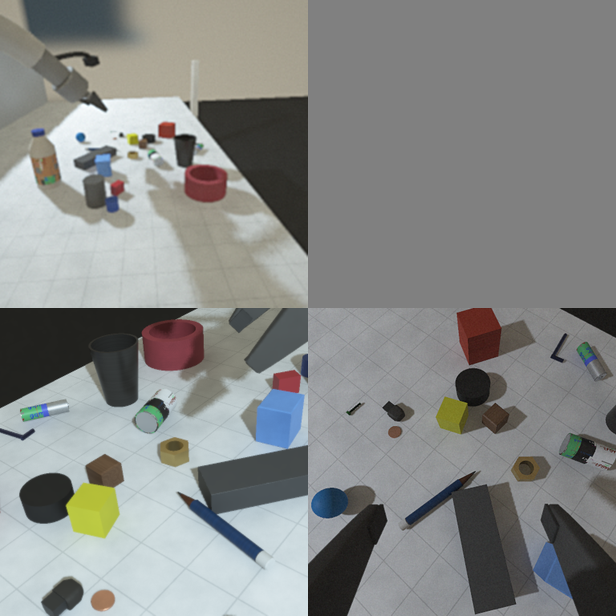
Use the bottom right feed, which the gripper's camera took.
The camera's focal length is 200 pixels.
Tell me the distance from the viewpoint to the coin at (394, 432). Answer in cm. Roughly is fine. -> 31
Say the depth of the battery at (588, 451). Answer in cm. Roughly is fine. -> 25
Depth of the marker at (433, 502) from the viewer in cm? Roughly is fine. -> 27
How much more distant from the viewpoint is the nut at (528, 463) than the block at (482, 550) in cm? Roughly is fine. -> 4
How far does the camera sit from the cube at (452, 415) in cm? Roughly is fine. -> 28
Roughly how far is the nut at (528, 463) from the ball at (329, 502) in the actual scene in cm? Roughly is fine. -> 26
Work out whether the surface at (417, 353) or the ball at (329, 502) is the more distant one. -> surface at (417, 353)
